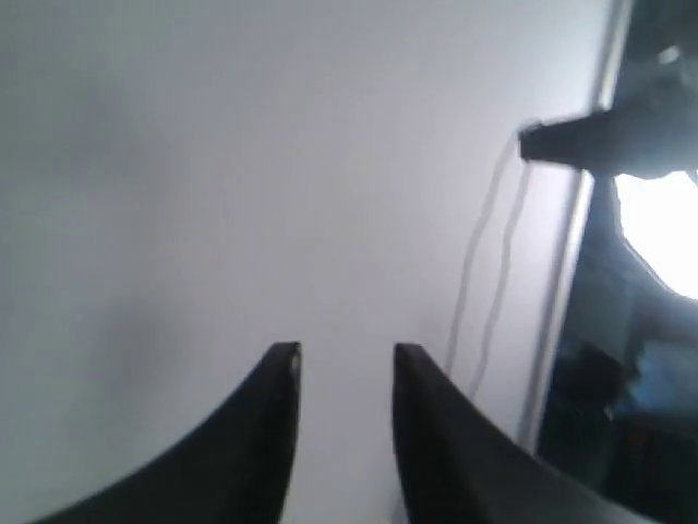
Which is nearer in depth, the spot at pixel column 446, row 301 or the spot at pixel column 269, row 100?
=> the spot at pixel column 269, row 100
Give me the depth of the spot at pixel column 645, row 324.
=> approximately 2.806 meters
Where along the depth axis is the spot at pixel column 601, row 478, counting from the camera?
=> approximately 3.070 meters
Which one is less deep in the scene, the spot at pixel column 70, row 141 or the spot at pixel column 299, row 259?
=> the spot at pixel column 70, row 141
